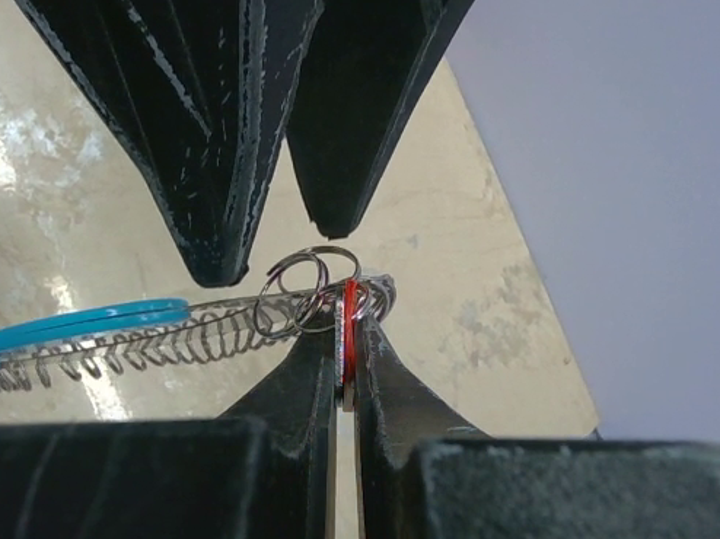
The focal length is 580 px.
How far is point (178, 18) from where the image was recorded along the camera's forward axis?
94 millimetres

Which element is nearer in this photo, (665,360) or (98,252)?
(98,252)

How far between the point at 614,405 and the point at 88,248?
2.180ft

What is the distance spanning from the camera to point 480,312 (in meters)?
0.691

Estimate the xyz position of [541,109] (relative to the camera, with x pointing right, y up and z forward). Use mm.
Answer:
(214, 189, 674)

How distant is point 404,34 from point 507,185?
651 millimetres

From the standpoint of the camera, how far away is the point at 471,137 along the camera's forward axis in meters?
0.736

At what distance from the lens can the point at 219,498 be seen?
0.106 feet

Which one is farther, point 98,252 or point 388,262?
point 388,262

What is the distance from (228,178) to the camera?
0.108m

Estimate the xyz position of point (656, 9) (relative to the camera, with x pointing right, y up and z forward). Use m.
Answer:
(0.287, 0.252, 0.548)

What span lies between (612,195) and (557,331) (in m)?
0.202

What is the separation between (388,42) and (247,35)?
52mm

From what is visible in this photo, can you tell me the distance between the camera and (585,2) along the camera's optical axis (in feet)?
1.942

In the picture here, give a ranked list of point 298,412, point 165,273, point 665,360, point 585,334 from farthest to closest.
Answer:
point 585,334
point 665,360
point 165,273
point 298,412

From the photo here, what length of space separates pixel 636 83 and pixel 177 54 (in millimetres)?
603

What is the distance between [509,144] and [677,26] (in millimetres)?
228

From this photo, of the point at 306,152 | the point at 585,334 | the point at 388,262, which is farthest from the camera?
the point at 585,334

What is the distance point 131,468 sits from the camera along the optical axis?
32mm

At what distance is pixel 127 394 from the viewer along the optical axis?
1.489ft

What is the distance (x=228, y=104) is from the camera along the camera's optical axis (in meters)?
0.099

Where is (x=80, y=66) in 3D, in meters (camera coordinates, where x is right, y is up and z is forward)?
(-0.055, 0.040, 0.110)

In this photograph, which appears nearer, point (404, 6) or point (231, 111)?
point (231, 111)
